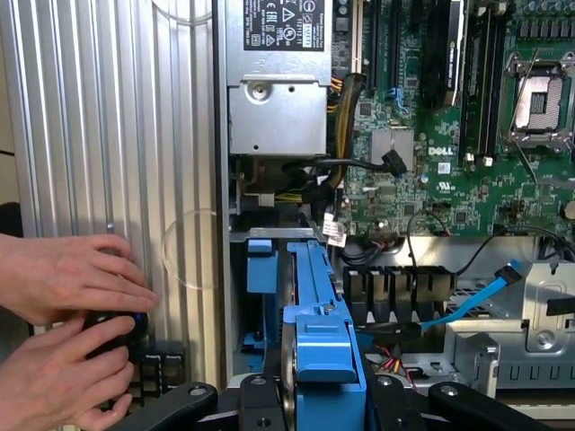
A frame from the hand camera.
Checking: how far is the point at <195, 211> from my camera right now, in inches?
16.0 in
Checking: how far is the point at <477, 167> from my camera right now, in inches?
15.0 in
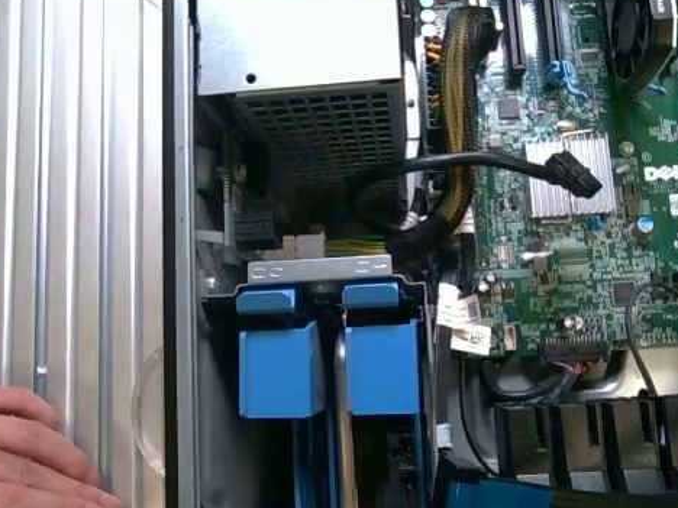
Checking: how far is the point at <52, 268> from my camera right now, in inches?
14.4 in
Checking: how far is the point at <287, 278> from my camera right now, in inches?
6.9 in
